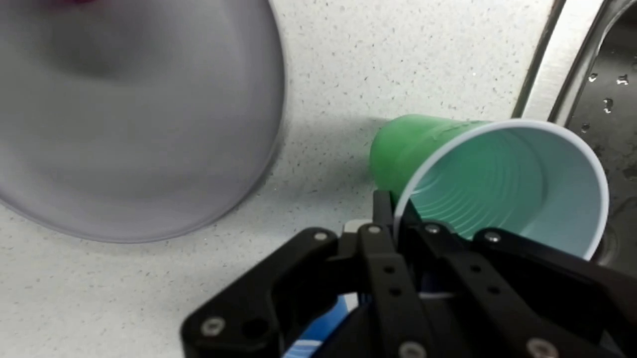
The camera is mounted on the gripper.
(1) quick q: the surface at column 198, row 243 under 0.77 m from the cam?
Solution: Yep.
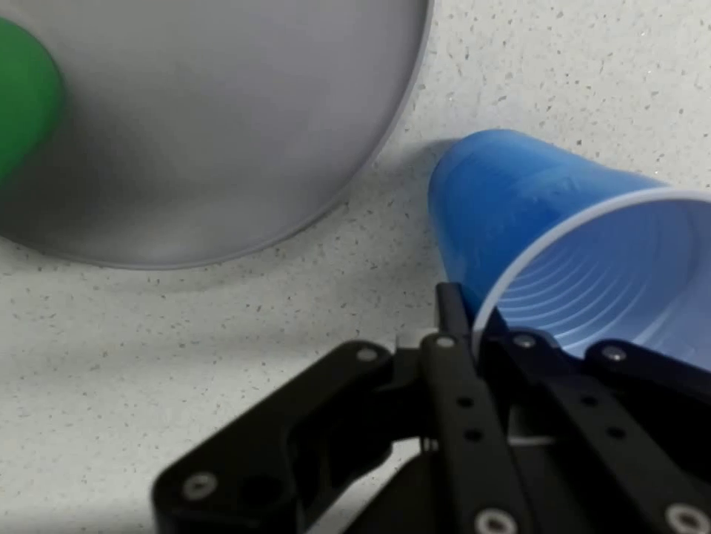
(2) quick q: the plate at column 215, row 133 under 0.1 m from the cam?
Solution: Nope.
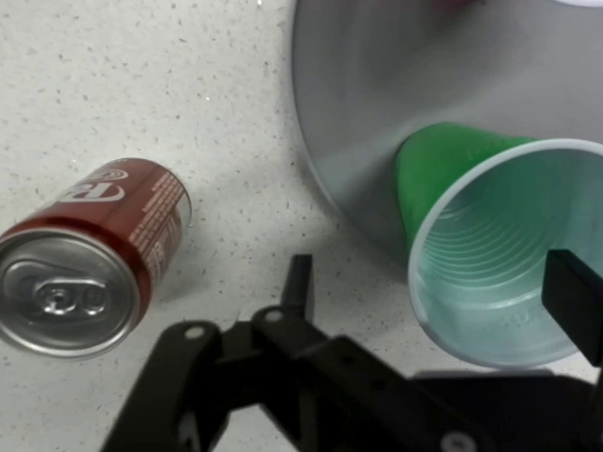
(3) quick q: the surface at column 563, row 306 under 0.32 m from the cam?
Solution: Yep.
